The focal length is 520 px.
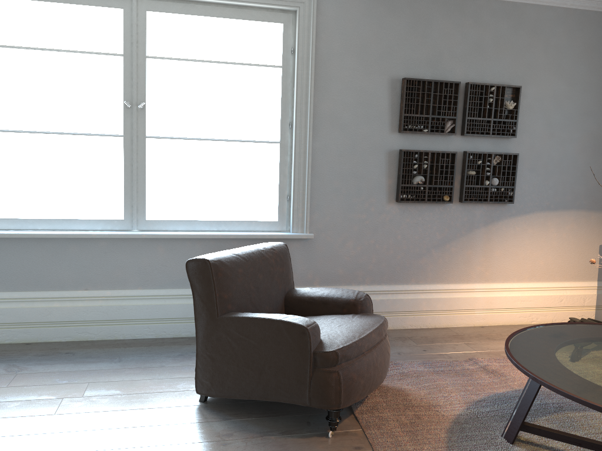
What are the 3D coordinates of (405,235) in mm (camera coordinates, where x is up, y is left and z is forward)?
(-110, -843, 4188)

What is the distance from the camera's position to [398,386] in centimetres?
303

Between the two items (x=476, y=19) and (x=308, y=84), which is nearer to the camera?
(x=308, y=84)

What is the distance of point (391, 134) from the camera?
13.4 feet

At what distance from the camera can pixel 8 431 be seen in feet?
8.00

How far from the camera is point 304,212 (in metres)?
3.97

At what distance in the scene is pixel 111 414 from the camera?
263cm

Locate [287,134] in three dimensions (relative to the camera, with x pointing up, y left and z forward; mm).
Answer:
(665, 100, 3939)

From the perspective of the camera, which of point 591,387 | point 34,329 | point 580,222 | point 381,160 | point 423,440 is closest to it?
point 591,387

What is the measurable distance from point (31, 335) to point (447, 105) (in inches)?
138

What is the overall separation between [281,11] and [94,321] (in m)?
2.63

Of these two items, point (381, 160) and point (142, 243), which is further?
point (381, 160)

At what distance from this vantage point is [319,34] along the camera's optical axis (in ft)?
12.7

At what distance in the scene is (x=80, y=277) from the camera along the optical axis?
3696 millimetres

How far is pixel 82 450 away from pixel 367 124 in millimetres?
2874

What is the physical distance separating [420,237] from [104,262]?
2.42m

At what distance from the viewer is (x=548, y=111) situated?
171 inches

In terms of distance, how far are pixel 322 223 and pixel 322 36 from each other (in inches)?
55.1

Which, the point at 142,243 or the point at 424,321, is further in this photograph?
the point at 424,321

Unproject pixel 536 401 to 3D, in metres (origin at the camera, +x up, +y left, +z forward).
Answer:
(-0.99, -1.29, 2.86)

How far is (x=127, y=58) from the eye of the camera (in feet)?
12.0

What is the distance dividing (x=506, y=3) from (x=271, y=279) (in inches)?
117

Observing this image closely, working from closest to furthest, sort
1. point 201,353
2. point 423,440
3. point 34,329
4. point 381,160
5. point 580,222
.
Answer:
point 423,440
point 201,353
point 34,329
point 381,160
point 580,222
